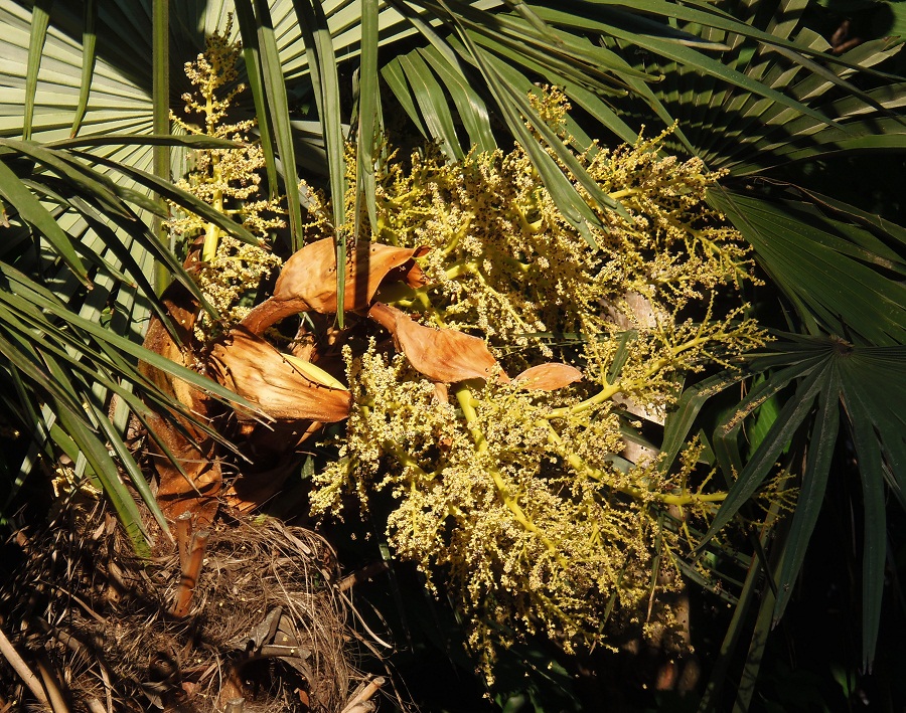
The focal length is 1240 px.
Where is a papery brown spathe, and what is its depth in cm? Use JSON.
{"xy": [274, 381], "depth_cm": 135.7}
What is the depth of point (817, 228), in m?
1.579
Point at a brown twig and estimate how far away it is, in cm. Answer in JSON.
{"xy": [190, 575], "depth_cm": 142.3}
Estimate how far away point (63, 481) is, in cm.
144.2
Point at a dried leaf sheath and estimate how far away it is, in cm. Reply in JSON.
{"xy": [171, 433], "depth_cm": 140.1}
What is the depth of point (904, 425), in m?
1.285
